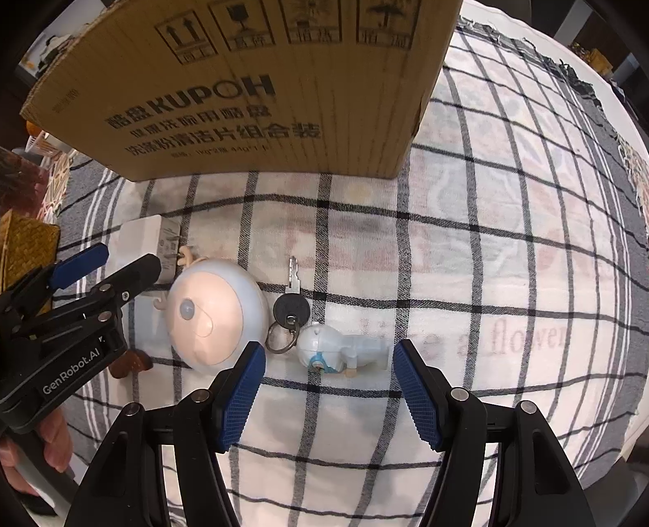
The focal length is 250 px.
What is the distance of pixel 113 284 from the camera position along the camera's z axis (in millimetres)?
97

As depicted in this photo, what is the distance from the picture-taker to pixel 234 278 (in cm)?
13.1

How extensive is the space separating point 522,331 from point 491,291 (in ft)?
0.14

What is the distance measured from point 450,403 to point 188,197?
0.671 feet

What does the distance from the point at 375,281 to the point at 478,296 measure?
0.07 metres

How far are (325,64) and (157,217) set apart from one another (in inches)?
5.58

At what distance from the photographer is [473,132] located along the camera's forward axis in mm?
162

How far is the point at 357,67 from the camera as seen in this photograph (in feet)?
0.22

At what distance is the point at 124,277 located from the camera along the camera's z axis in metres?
0.10

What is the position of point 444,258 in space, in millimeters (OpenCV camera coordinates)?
(77, -4, 150)

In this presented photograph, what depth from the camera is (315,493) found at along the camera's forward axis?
130 mm

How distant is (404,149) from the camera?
118 millimetres

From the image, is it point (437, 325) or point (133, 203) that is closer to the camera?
point (437, 325)

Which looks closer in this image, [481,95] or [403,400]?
[403,400]

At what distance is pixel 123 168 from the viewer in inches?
5.80

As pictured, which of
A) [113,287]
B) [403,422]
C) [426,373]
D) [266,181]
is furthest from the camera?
[266,181]

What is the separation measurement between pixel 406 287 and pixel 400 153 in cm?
7.9

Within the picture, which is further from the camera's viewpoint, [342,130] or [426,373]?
[342,130]

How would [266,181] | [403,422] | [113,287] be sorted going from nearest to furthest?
[113,287]
[403,422]
[266,181]

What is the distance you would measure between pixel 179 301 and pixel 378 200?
0.14 metres

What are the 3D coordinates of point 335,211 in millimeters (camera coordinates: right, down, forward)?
(7, -33, 160)

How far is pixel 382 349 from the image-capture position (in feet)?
0.45

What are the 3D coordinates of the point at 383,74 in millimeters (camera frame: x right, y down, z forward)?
(20, -67, 69)
